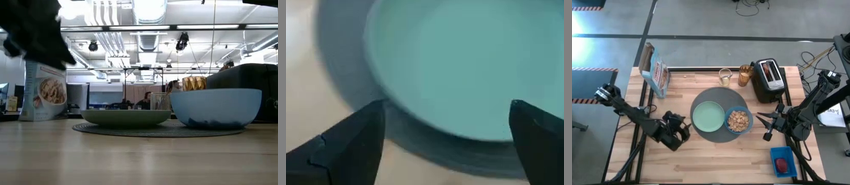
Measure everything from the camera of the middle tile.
The pale green plate at [480, 43] is located seventeen centimetres from the end effector's fingertips.
